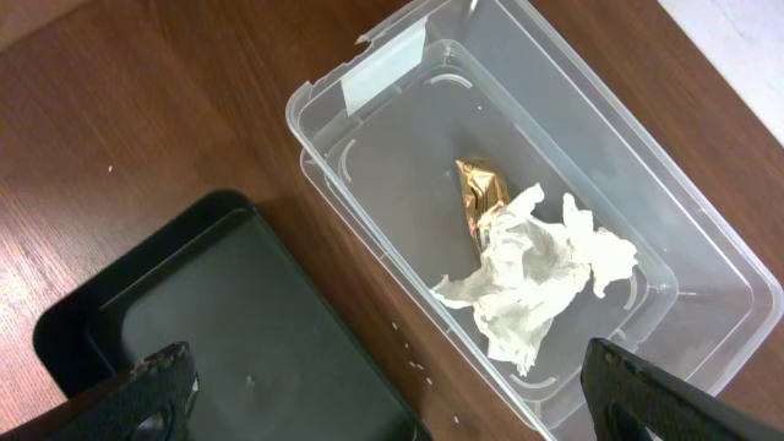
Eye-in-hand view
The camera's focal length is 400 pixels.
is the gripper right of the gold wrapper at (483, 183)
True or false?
False
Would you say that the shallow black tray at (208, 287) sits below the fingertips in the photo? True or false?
False
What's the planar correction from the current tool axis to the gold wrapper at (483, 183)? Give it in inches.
right: 3.0, then down: 1.8
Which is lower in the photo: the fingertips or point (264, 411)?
Point (264, 411)
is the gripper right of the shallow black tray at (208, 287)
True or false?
True
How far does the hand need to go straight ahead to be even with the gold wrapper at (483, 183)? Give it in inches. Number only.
9.5
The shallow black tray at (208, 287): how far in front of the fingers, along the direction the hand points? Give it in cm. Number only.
20.6
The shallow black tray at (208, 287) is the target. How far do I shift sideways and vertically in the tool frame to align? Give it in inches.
left: 6.2, then down: 4.9
